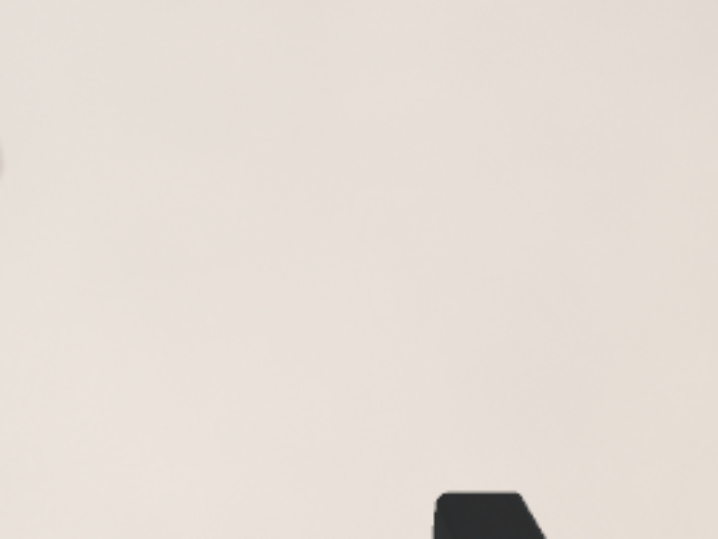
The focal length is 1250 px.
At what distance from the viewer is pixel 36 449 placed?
0.619 ft

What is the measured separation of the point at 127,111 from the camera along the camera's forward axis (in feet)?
0.671

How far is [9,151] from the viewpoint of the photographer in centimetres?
19.6

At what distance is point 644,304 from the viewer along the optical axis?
0.232m

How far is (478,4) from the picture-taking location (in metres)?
0.232
